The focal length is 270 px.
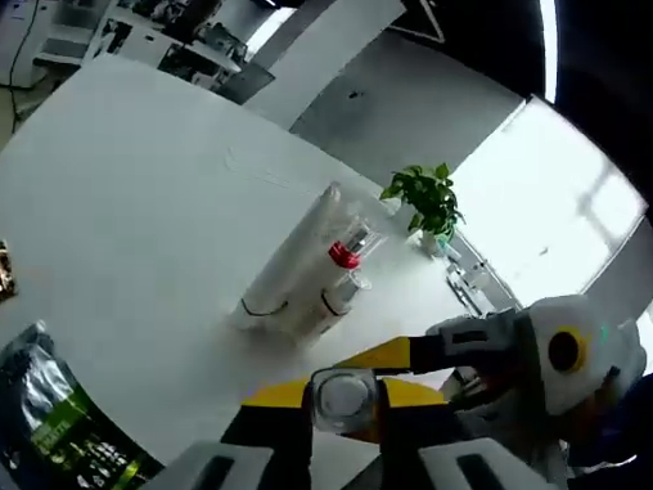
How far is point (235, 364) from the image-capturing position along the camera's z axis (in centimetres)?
23.6

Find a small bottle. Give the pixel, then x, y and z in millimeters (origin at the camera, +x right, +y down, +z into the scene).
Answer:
[339, 295], at (13, 49, 262)

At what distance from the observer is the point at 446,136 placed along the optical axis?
255.4 cm

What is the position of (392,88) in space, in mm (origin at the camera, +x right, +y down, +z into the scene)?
(813, -2033, 3007)

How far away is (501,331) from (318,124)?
12.832 ft

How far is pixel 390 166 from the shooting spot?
2.914 metres

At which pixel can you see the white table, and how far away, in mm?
[122,181], 288 mm

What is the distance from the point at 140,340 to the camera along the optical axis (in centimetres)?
18.4

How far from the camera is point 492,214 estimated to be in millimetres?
2199

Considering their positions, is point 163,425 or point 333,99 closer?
point 163,425

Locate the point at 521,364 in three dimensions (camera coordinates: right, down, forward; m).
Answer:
(0.126, 0.077, 0.130)

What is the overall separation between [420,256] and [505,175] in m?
1.805

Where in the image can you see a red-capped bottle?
(343, 256)

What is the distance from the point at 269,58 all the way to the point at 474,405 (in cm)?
322.5

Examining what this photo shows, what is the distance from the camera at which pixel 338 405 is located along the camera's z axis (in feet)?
0.330

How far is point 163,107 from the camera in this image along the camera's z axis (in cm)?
52.2

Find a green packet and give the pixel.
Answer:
(59, 425)

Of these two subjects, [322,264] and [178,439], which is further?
[322,264]

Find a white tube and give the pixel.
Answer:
[289, 264]

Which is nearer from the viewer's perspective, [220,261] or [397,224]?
[220,261]

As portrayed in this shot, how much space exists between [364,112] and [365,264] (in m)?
3.128

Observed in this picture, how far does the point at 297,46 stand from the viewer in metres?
2.281

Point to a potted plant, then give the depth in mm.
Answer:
(424, 198), 1131 mm
